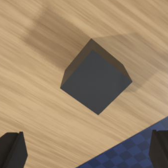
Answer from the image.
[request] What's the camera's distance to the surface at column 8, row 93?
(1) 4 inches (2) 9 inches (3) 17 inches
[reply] 2
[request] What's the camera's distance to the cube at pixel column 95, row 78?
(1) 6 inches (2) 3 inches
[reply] 1
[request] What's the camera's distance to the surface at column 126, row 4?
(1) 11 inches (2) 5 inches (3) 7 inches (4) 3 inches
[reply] 3
